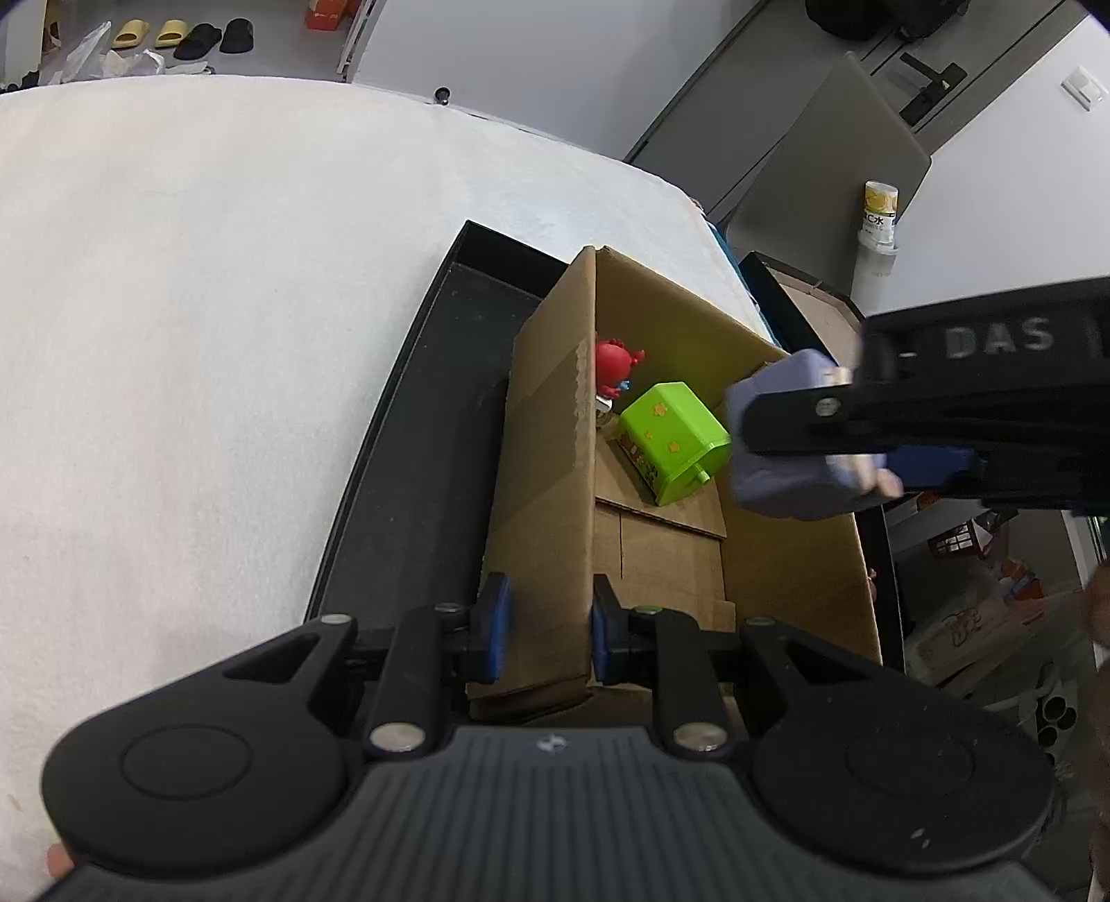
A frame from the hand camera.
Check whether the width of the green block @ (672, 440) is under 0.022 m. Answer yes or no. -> no
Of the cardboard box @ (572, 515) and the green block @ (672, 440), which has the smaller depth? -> the cardboard box
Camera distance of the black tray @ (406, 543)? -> 22.1 cm
